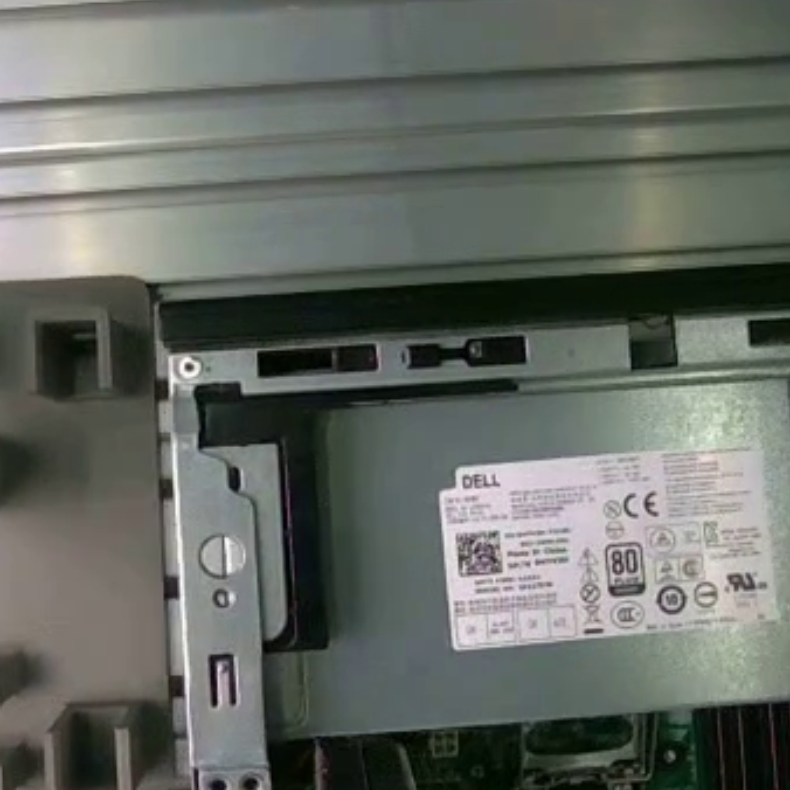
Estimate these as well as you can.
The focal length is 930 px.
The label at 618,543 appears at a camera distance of 21.7 cm.
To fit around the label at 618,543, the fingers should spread 4.2 cm.
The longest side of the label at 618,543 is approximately 7.7 cm.
